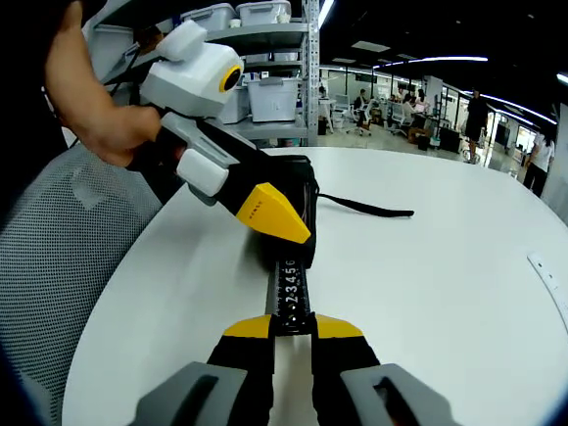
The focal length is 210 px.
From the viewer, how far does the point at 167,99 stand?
0.12 meters

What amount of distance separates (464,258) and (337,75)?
645.8 cm

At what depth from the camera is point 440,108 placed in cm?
343.3

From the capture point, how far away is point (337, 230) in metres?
0.23

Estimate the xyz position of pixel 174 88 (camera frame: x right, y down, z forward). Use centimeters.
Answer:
(-8.3, -9.4, 12.0)

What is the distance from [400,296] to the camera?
0.14 metres

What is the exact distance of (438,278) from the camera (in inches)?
6.02

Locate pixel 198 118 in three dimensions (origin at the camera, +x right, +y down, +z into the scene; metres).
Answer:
(-0.076, -0.082, 0.157)

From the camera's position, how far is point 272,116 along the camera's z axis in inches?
42.65

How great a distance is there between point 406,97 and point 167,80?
5.84 metres

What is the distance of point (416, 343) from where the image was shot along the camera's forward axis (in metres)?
0.11

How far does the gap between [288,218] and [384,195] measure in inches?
8.33

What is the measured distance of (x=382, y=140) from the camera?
12.054ft

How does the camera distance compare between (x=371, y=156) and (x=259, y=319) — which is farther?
(x=371, y=156)

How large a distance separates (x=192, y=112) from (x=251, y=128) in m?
0.92

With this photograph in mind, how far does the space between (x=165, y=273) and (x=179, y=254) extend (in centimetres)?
2.9

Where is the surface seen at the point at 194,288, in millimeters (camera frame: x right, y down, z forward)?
(-81, 66, 164)

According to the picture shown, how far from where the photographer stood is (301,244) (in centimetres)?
15.9

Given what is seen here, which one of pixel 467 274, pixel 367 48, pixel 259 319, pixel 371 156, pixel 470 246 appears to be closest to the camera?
pixel 259 319

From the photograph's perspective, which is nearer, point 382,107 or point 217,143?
point 217,143

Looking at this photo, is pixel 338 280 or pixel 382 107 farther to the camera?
pixel 382 107

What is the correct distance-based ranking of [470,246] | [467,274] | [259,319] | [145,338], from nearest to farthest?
1. [259,319]
2. [145,338]
3. [467,274]
4. [470,246]

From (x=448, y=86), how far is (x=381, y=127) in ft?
8.62
